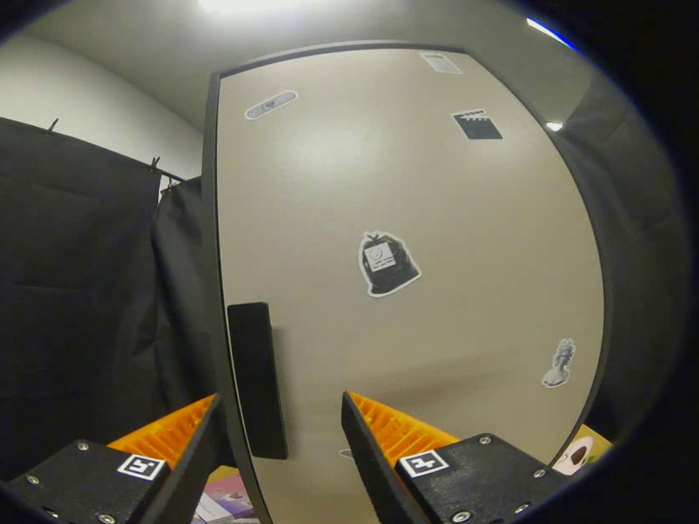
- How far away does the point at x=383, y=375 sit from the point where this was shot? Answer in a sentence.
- It's roughly 0.196 m from the lens.
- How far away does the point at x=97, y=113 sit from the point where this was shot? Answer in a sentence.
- It's roughly 1.099 m from the lens.
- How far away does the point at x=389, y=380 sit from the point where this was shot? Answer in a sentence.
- It's roughly 0.195 m from the lens.
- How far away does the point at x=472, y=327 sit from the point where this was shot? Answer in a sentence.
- It's roughly 0.197 m from the lens.
